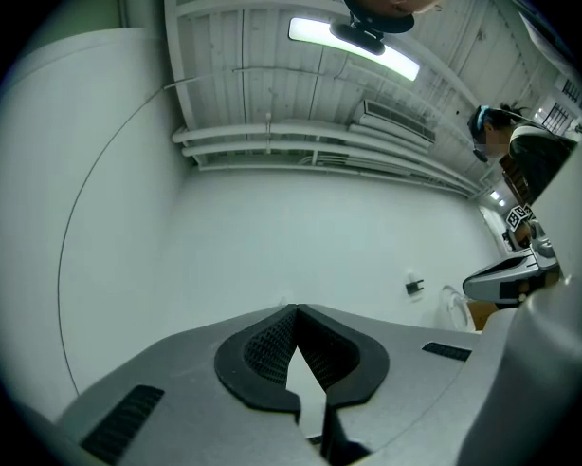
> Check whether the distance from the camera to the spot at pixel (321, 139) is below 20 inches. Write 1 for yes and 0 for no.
0
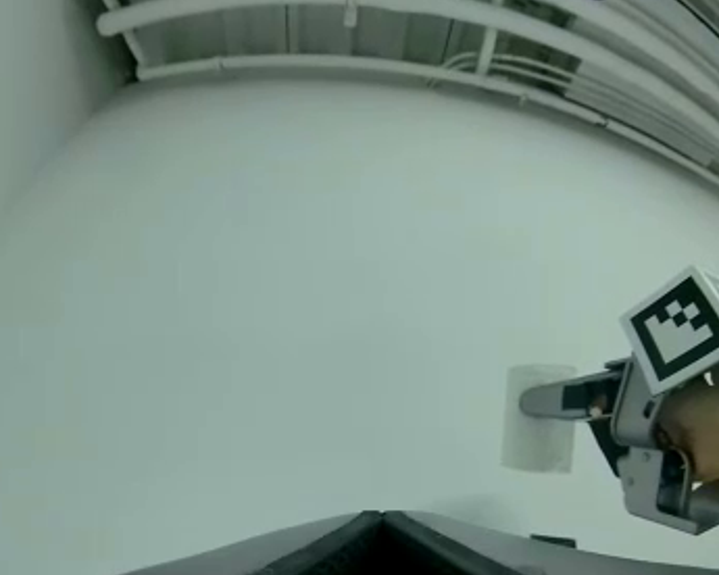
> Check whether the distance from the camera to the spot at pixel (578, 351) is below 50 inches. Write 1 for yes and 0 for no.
1
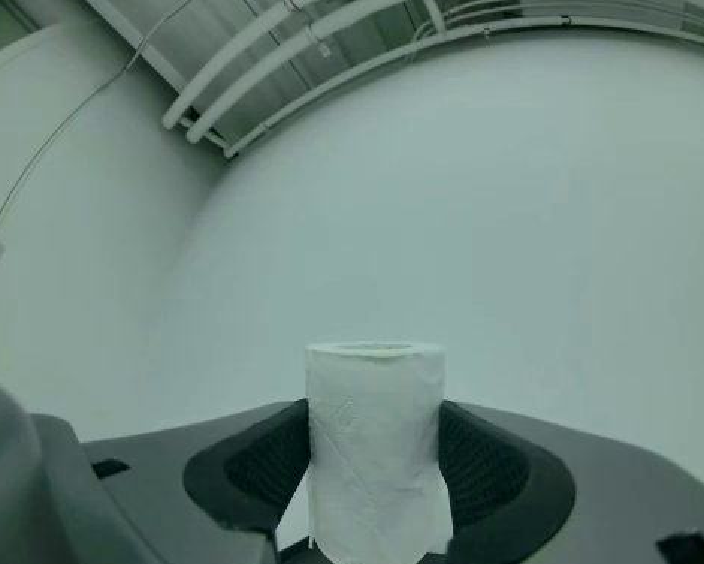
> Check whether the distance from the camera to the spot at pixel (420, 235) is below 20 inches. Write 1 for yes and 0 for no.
1
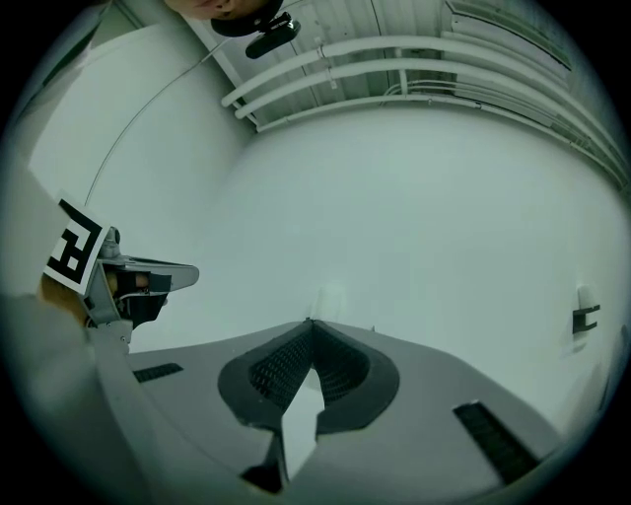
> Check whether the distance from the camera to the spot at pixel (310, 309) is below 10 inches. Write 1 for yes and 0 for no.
0
